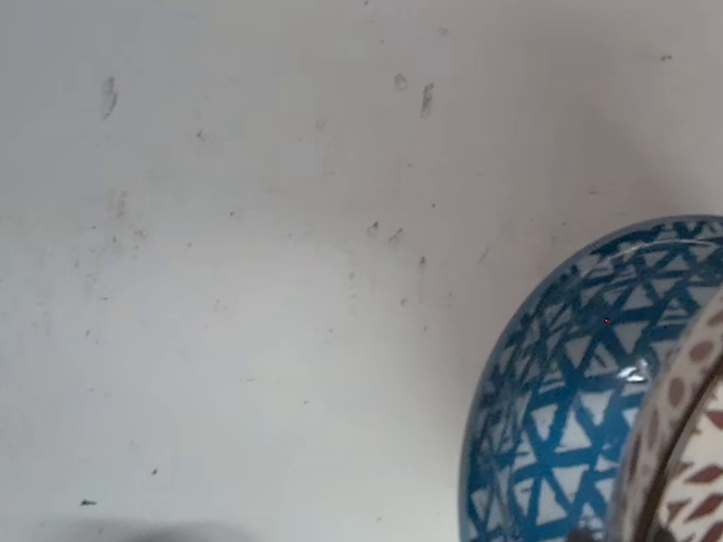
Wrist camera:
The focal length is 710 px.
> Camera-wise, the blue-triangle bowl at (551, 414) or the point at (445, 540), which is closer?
Should be the blue-triangle bowl at (551, 414).
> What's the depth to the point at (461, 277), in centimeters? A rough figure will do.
Looks like 24 centimeters.
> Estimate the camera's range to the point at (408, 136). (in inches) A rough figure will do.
10 inches from the camera.
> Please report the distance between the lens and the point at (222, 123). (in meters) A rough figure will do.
That's 0.26 meters.
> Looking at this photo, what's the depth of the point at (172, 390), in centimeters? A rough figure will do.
Close to 25 centimeters.
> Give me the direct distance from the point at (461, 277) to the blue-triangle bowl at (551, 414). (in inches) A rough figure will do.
approx 4 inches
